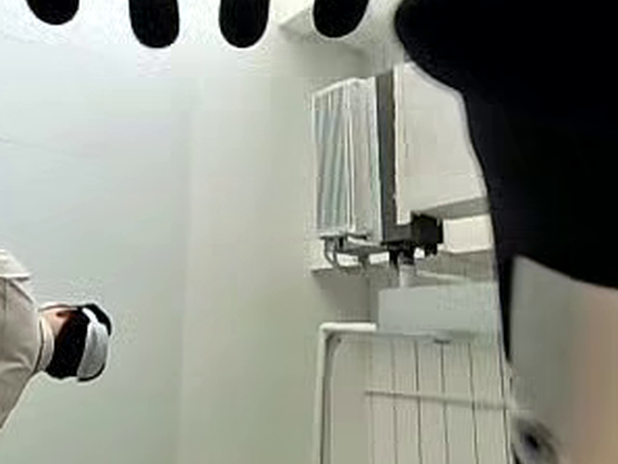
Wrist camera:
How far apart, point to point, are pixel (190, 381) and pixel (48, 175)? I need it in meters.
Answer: 0.74
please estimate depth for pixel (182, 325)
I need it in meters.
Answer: 1.98
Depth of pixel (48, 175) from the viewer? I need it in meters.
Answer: 1.81
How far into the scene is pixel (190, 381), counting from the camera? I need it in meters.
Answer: 1.97
